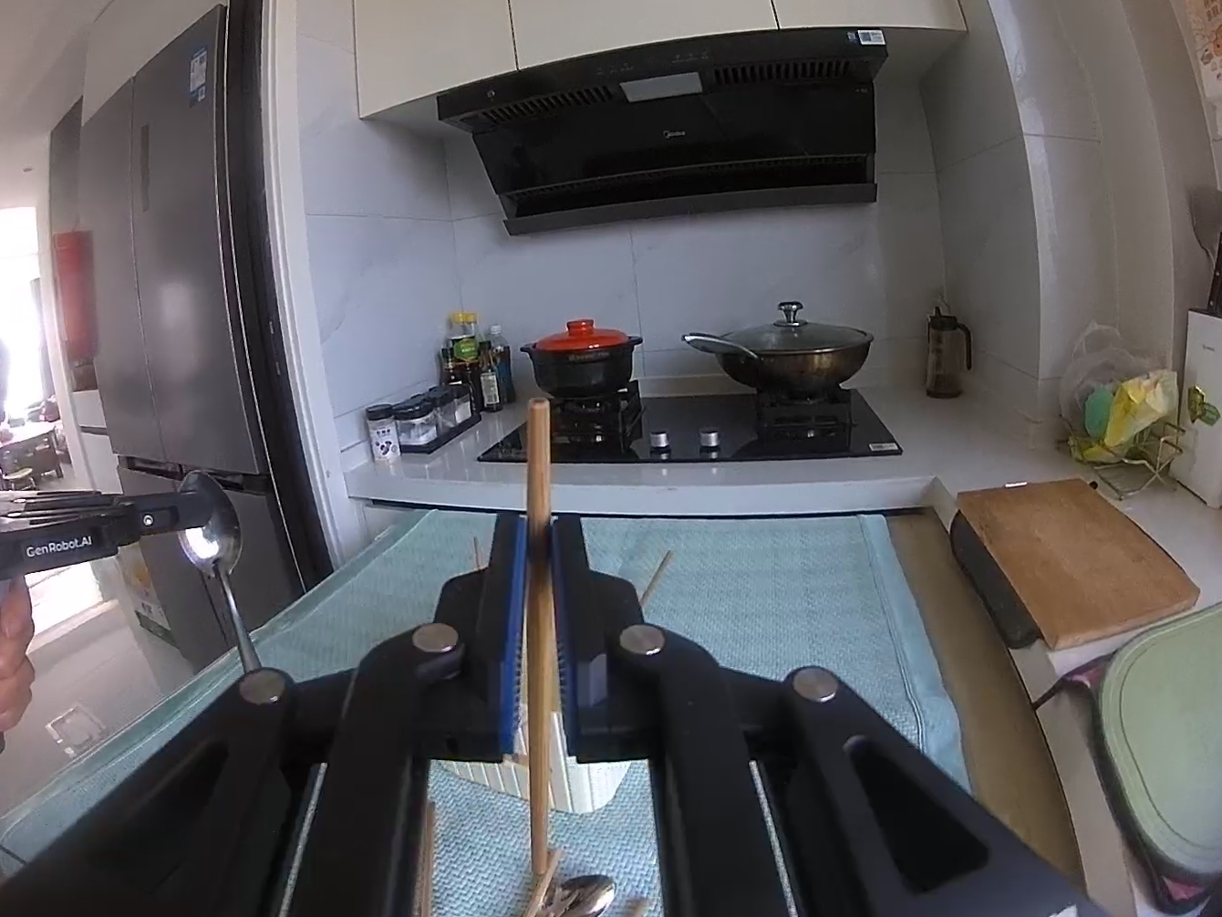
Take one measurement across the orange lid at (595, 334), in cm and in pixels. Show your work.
True span ≈ 16.7 cm
Opposite edges: (545, 336), (625, 333)
Span in pixels = √((625 − 545)² + (336 − 333)²) = 80 px
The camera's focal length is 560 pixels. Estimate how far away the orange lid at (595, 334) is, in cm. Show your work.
Depth = focal length × true span ÷ span in pixels = 560 × 16.7 ÷ 80 = 116.9 cm
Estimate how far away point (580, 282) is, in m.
1.417
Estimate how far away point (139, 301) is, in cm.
117.0
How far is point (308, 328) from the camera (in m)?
0.980
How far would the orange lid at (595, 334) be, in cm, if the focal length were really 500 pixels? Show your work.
Depth = focal length × true span ÷ span in pixels = 500 × 16.7 ÷ 80 = 104.4 cm
